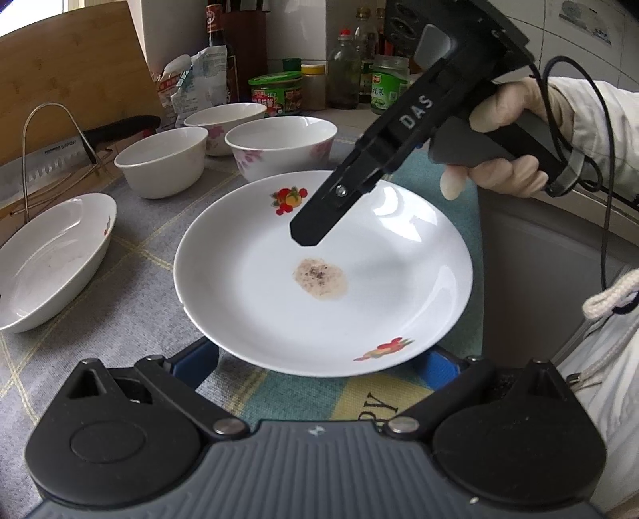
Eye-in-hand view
Input: Given the spot at (403, 228) and the spot at (216, 484), return the one closer to the camera.
Output: the spot at (216, 484)
Input: Given the spot at (352, 58) and the spot at (152, 364), return the one closer to the camera.
Output: the spot at (152, 364)
Input: Given the spot at (503, 152) and the spot at (305, 15), return the one closer to the camera.
Output: the spot at (503, 152)
Input: From this vantage point, how far off is the spot at (233, 32)?
Output: 430 millimetres
Input: Measure the straight-line distance from the spot at (233, 32) to the spot at (352, 58).
Output: 246 millimetres
Input: Work out how far the spot at (503, 152) is from the spot at (403, 228).
Output: 90 millimetres
Input: Determine the distance from the spot at (305, 15) to the spot at (216, 484).
Output: 698 millimetres
